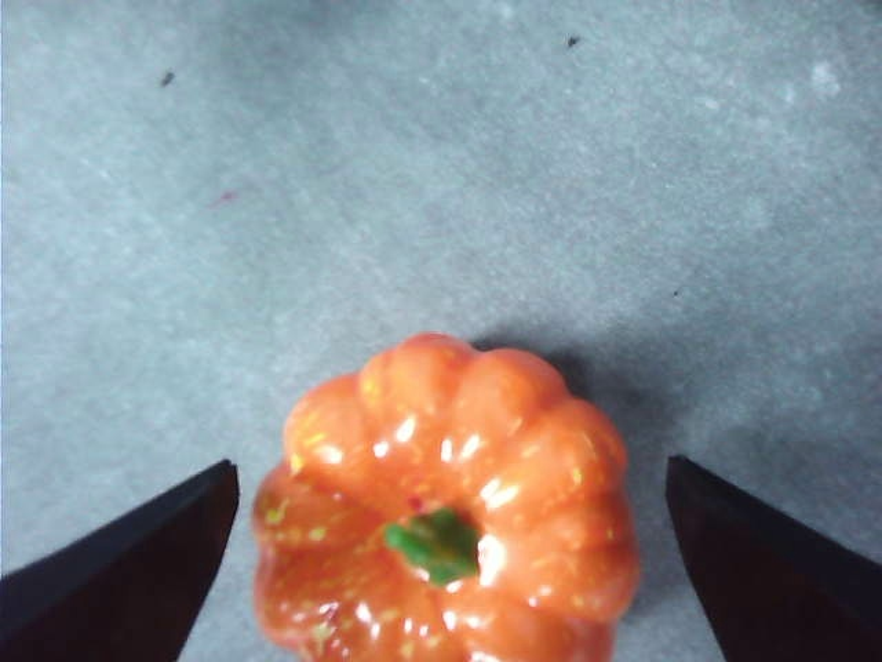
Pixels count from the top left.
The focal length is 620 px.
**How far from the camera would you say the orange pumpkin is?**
0.115 meters

